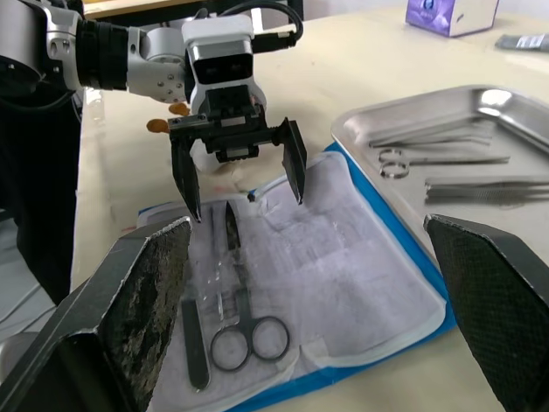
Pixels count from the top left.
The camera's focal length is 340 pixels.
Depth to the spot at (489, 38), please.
59.8 centimetres
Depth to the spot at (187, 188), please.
25.4 centimetres
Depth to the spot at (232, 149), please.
29.4 centimetres
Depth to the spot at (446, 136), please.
35.0 centimetres
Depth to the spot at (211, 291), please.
22.2 centimetres
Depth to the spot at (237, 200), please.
29.0 centimetres
